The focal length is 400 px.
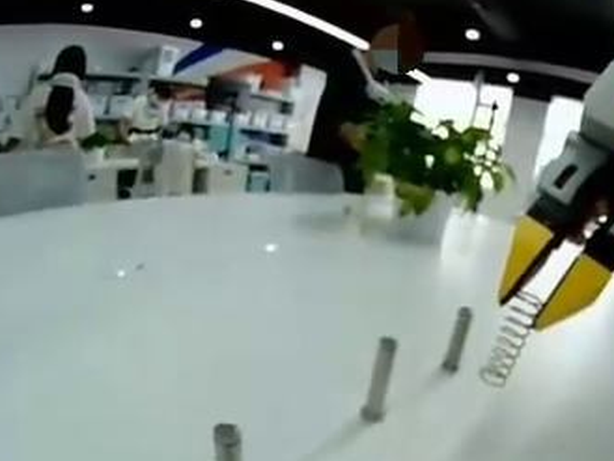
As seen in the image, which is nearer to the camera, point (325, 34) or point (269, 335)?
point (269, 335)

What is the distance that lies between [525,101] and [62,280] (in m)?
5.47

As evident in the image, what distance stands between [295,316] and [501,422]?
0.745 ft

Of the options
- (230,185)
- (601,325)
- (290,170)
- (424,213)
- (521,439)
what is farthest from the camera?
(230,185)

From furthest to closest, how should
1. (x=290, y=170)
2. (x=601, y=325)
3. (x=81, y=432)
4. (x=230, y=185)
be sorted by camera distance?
(x=230, y=185)
(x=290, y=170)
(x=601, y=325)
(x=81, y=432)

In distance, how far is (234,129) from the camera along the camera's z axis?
410.4 cm

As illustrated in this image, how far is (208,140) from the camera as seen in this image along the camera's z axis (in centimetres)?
409.2

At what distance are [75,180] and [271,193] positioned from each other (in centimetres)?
71.0

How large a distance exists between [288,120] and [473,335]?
18.586ft

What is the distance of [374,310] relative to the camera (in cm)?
44.1

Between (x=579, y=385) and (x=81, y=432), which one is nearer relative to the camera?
(x=81, y=432)

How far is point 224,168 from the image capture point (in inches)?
129.02

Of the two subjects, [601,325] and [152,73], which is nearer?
[601,325]

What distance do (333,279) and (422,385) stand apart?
0.27 metres

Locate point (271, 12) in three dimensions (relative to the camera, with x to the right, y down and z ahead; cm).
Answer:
(-63.5, -303.1, 487.3)

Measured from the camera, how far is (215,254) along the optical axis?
59.3 cm

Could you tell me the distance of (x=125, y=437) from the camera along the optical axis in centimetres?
19.7

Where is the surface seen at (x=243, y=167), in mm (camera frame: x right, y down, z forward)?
(-584, -585, 3548)

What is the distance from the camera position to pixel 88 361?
27.3 cm

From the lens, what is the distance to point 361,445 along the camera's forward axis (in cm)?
21.3

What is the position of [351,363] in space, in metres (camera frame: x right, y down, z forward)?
(0.036, 0.110, 0.314)

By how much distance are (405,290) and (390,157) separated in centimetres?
45.4

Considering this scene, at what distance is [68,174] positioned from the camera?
3.172ft
